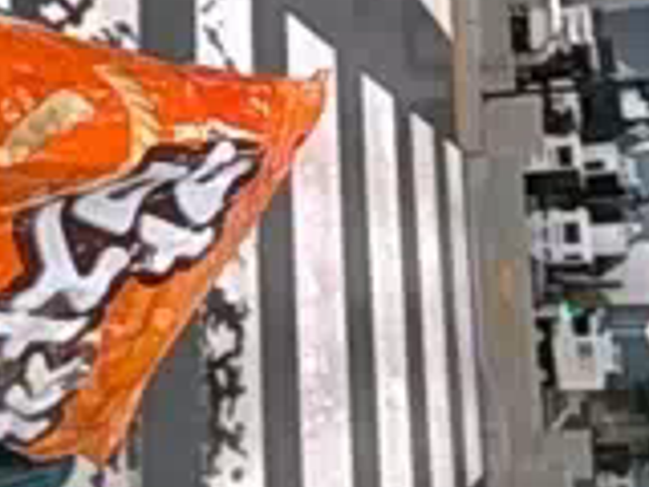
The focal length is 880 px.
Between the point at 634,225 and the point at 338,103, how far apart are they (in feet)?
22.755

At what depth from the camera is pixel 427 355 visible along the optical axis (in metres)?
4.970

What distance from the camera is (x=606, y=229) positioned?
9.606 m

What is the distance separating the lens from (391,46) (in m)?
4.702

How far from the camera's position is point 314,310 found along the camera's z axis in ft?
10.893

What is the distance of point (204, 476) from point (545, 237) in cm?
704.2

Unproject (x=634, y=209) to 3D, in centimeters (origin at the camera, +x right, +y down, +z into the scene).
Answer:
(341.8, -40.9, 1004.5)

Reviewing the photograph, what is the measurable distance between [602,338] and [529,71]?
328.9 centimetres

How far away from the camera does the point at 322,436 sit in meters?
3.330

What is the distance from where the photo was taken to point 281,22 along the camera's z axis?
3.200 meters

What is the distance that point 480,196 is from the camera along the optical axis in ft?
21.943

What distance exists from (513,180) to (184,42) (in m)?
5.521

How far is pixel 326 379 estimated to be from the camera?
133.90 inches

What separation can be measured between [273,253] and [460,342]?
10.249 ft

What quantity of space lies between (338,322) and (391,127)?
138.1cm

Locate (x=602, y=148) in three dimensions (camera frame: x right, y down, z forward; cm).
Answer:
(298.3, -105.4, 970.4)

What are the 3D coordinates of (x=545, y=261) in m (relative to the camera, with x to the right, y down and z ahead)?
(2.237, 0.163, 9.252)

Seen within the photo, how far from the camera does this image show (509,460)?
6654 mm
